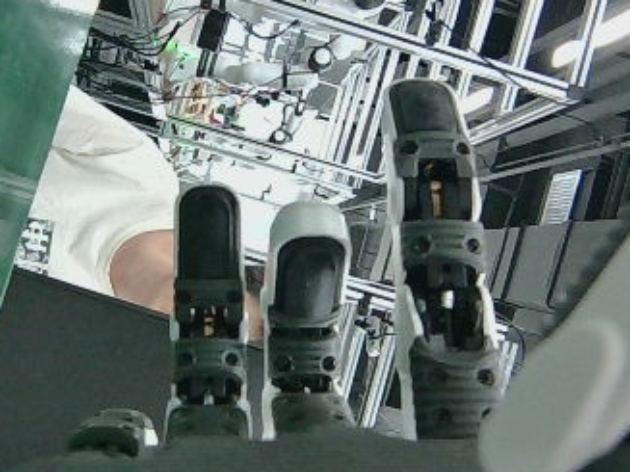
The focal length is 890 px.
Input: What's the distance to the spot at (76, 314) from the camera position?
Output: Roughly 0.589 m
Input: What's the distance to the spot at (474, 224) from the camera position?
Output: Roughly 0.203 m
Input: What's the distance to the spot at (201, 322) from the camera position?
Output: Roughly 0.226 m
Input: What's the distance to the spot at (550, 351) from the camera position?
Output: Roughly 0.092 m
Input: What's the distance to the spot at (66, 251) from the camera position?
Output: Roughly 1.397 m
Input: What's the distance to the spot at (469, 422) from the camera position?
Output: Roughly 0.186 m
